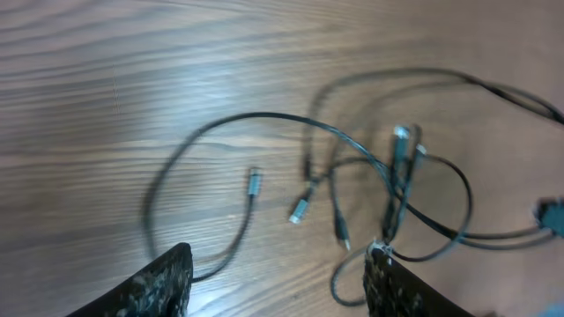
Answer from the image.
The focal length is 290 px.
**Question:** Does point (351, 174) lie farther from the camera than point (207, 165)?
**Answer:** Yes.

**Question:** Does point (70, 76) lie farther from the camera than point (490, 150)?
**Answer:** No.

**Question:** Does point (257, 109) lie farther from the camera than point (444, 269)?
**Answer:** No.

**Question:** Please determine how far apart point (444, 269) and point (351, 174) are. I need it in mm. Digits only.
**Answer:** 262

**Question:** the camera and point (459, 136) more than 1000 mm apart?
**Answer:** No.

**Question:** Checking: how far is point (459, 136) from point (257, 109) (mm)? Digits only.
**Answer:** 332

**Question:** How far does point (70, 76) sit from point (490, 150) (mm)? Digits only.
**Answer:** 581

